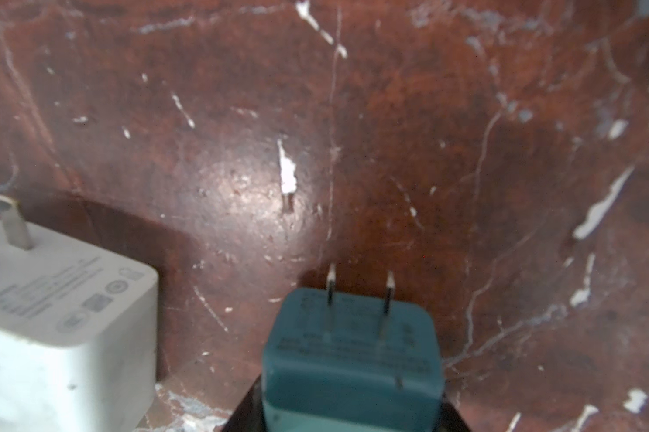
Input: With 12 o'clock as straight ahead, which is closer to the direction of the white charger seen at (x=44, y=306) for a viewer in front of the camera looking back at it: 9 o'clock or 3 o'clock?
Output: 3 o'clock
Input: From the camera's view, which side of the teal charger seen at (x=352, y=377) should you push, right or left, to slide it toward the white charger seen at (x=44, y=306)?
Output: right
Input: When a scanner sweeps this picture from top to bottom, does it reach the teal charger seen at (x=352, y=377) later than the white charger seen at (x=44, y=306)?
Output: yes
